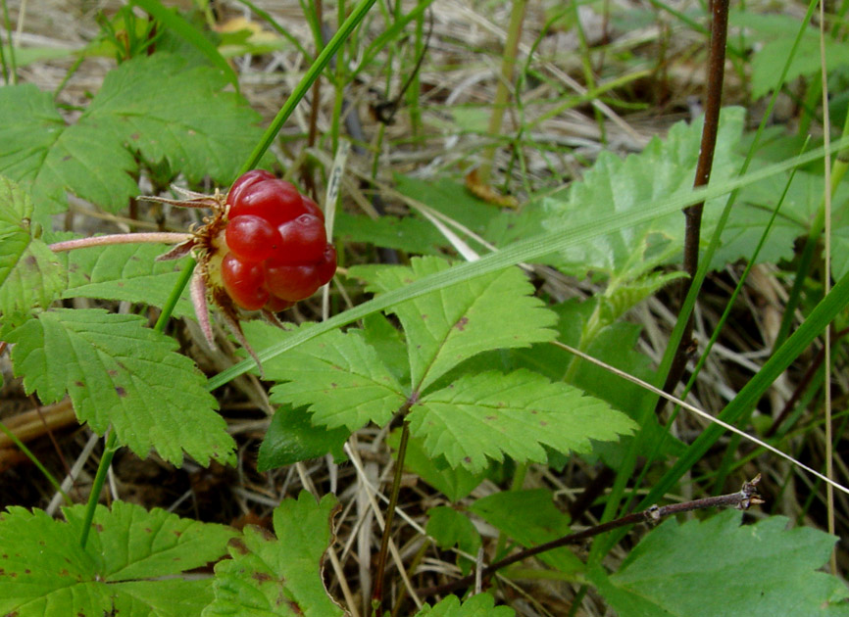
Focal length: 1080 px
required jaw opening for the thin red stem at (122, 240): 1 mm
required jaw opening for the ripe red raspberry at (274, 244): 14 mm
